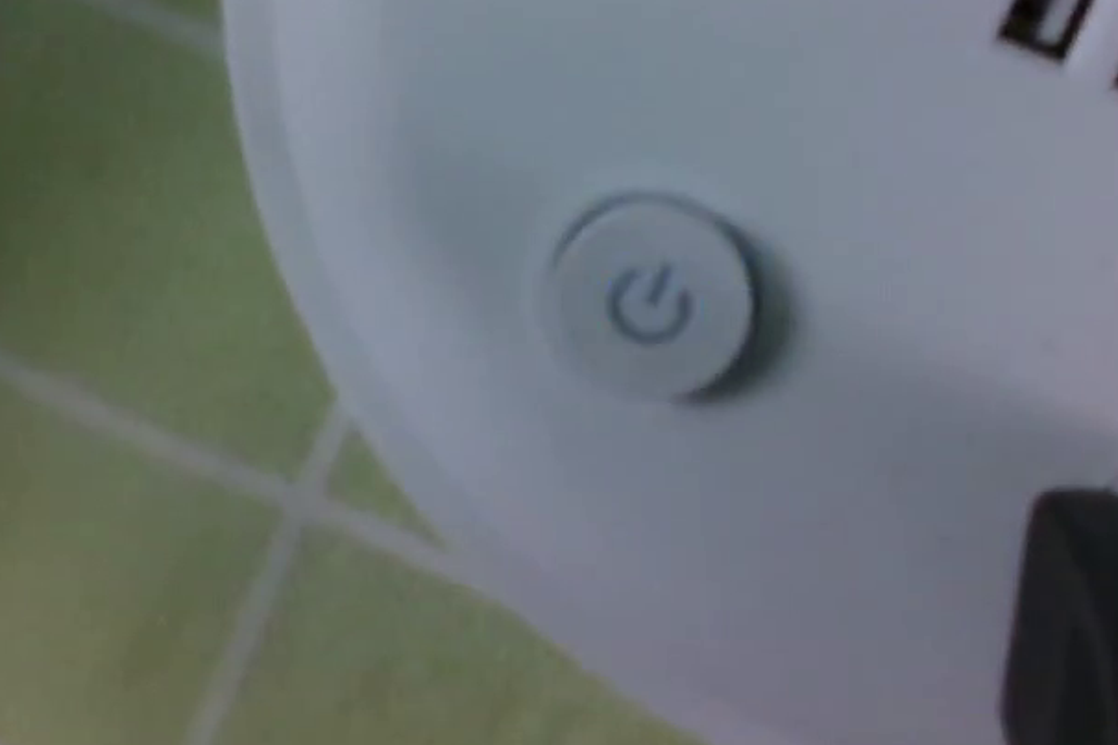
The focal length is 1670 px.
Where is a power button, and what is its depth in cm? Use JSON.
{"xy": [645, 287], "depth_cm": 12.1}
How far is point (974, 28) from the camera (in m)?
0.116
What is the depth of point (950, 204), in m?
0.118
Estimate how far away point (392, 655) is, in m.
0.166
